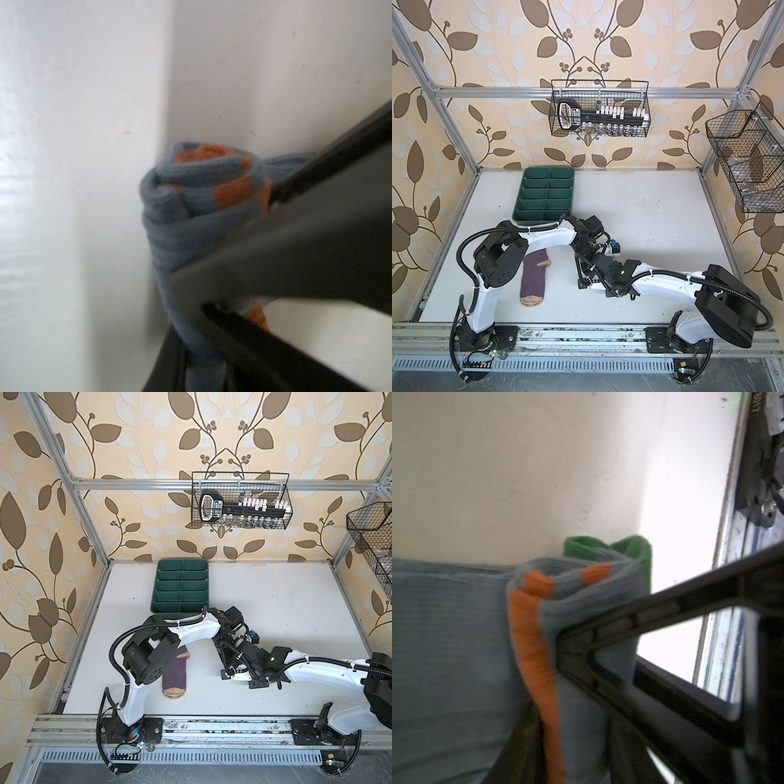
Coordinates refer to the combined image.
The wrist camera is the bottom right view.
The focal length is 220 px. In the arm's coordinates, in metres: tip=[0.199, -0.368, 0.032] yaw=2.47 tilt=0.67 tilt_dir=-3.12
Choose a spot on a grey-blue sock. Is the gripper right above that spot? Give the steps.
Grey-blue sock: at (398, 662)
Going straight down, the gripper lands at: (574, 713)
Error right in the picture ≈ -0.060 m
Error up in the picture ≈ 0.028 m
Picture right, in the arm's axes = (cos(yaw), sin(yaw)) = (cos(2.47), sin(2.47)) = (-0.783, 0.622)
Picture up, in the arm's axes = (-sin(yaw), cos(yaw)) = (-0.622, -0.783)
Move = error right × picture right + error up × picture up = -0.060 × (-0.783, 0.622) + 0.028 × (-0.622, -0.783) = (0.030, -0.059) m
Target = tip + move = (0.199, -0.368) + (0.030, -0.059) = (0.229, -0.427) m
Distance to move = √(0.030² + (-0.059)²) = 0.066 m
Lined up (within 0.02 m)? 0.066 ≥ 0.02, so no
